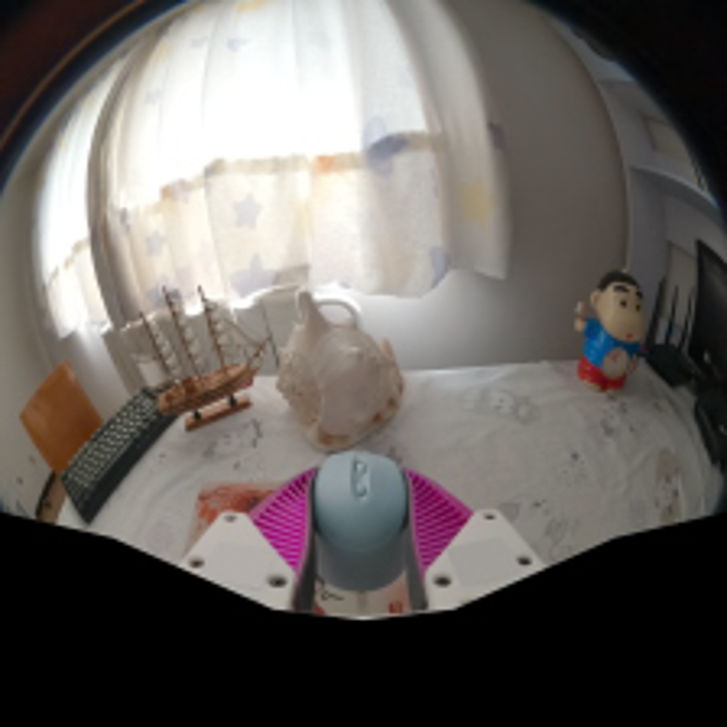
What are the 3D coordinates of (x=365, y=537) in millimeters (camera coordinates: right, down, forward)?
(1, 73, 103)

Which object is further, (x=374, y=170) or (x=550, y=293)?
(x=550, y=293)

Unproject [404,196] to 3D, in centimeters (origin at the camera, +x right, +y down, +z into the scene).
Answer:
(7.1, -29.2, 43.6)

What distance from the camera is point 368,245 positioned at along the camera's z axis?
0.530 m

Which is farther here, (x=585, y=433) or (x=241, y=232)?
(x=241, y=232)

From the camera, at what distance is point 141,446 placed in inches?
13.55

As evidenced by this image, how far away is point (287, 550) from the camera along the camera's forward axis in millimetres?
76

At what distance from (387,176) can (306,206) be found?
222 millimetres

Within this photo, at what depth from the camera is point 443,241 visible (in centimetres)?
53.5

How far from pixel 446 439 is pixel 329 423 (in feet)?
0.520

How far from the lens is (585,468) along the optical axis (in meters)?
0.271

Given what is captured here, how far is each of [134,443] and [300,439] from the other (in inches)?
11.51

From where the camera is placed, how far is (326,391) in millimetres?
351

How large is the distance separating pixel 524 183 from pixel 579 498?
0.635 metres

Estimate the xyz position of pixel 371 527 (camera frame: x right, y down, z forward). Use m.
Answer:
(0.003, 0.069, 0.104)

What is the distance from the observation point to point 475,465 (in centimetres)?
32.0

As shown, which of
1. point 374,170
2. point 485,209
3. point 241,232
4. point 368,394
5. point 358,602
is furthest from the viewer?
point 241,232

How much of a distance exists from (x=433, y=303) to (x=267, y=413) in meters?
0.458

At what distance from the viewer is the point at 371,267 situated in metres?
0.551

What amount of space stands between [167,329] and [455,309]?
2.574 ft

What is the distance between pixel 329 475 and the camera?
12.2 cm

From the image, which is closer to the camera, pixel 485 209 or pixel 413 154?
pixel 413 154

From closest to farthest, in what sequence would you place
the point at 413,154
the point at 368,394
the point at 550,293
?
the point at 368,394 < the point at 413,154 < the point at 550,293
